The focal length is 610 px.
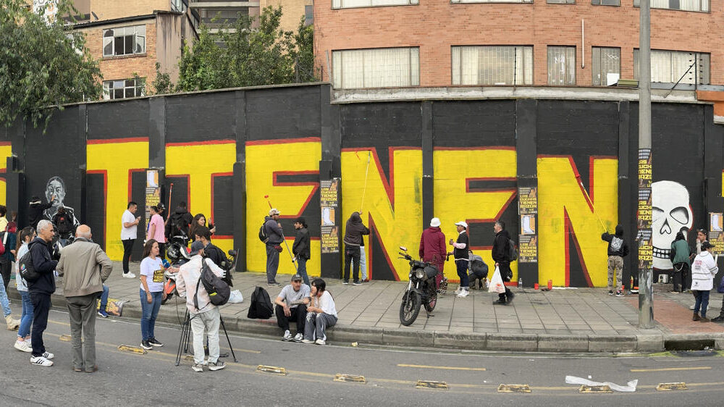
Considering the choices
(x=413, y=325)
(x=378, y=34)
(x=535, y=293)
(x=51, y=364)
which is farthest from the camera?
(x=378, y=34)

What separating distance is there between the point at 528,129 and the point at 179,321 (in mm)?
9779

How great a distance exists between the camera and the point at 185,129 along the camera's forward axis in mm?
17719

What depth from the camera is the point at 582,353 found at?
9742 mm

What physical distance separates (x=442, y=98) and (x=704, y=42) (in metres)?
9.58

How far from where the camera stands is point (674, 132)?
15992 millimetres

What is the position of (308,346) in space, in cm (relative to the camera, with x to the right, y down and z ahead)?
(-83, 224, 961)

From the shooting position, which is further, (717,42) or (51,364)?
(717,42)

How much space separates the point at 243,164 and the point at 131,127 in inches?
162

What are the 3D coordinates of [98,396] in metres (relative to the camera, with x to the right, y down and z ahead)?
(-2.90, 2.12, 6.74)

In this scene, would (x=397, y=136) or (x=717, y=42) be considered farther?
(x=717, y=42)

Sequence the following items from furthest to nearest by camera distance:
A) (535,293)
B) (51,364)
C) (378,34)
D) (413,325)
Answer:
(378,34) > (535,293) > (413,325) > (51,364)

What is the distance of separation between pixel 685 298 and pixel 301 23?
731 inches

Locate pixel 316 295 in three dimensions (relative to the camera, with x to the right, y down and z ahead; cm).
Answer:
(-74, 149, 990)

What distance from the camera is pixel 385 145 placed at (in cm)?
1617

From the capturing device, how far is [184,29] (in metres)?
35.7

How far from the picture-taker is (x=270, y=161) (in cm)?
1683

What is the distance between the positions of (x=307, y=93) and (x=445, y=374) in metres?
10.2

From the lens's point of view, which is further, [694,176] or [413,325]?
[694,176]

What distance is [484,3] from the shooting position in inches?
722

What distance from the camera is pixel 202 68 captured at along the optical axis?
2481cm

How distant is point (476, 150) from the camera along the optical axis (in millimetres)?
15891

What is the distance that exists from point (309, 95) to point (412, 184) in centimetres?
369
